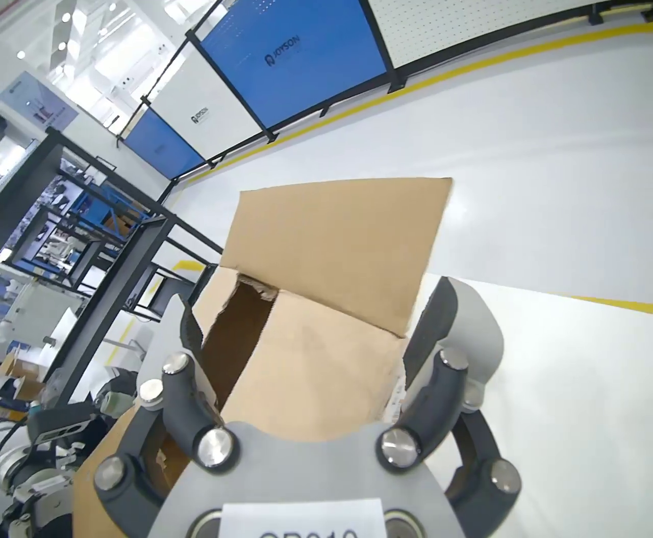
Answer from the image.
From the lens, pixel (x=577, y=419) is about 201 mm away.
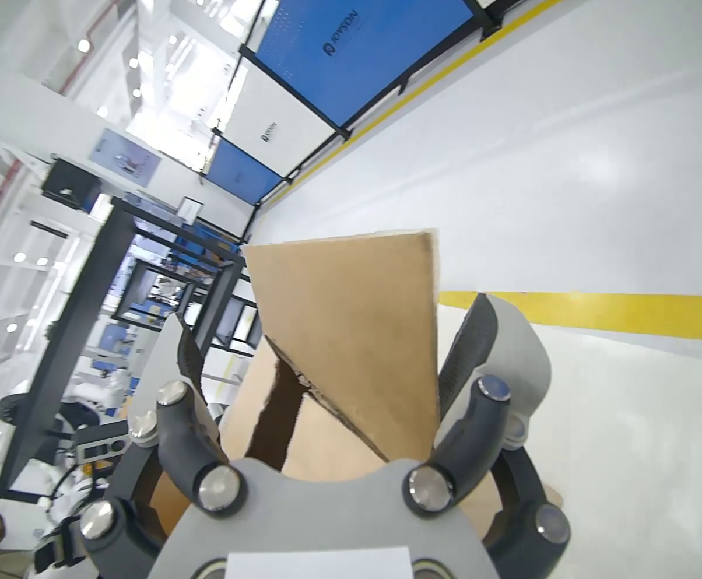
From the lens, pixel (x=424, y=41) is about 1744 mm away.
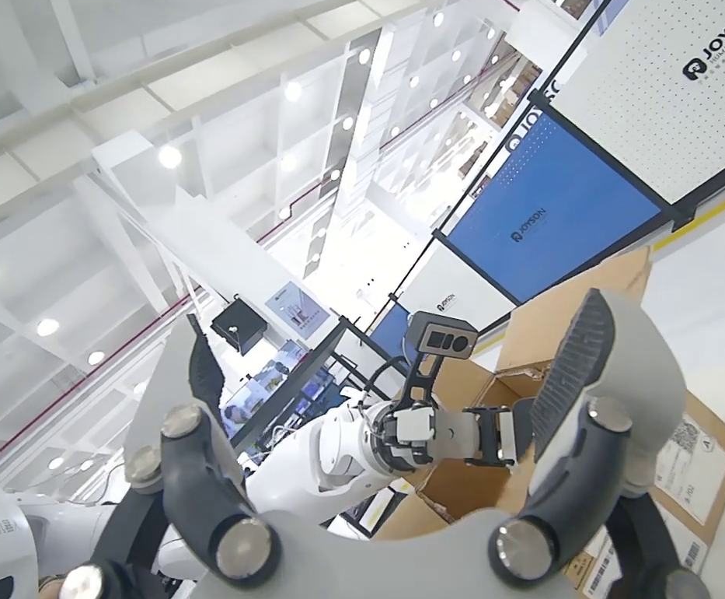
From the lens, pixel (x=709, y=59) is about 1439 mm away.
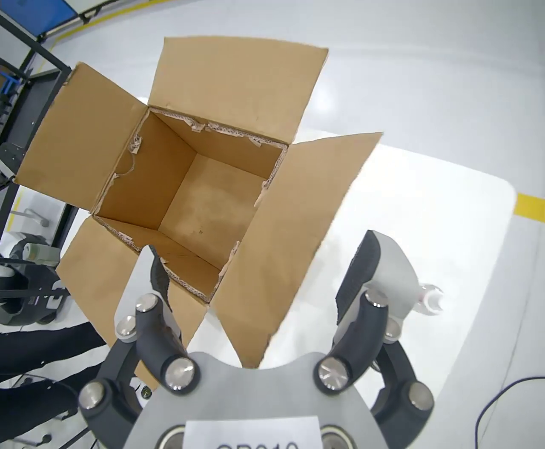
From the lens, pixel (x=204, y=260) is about 449 mm away.
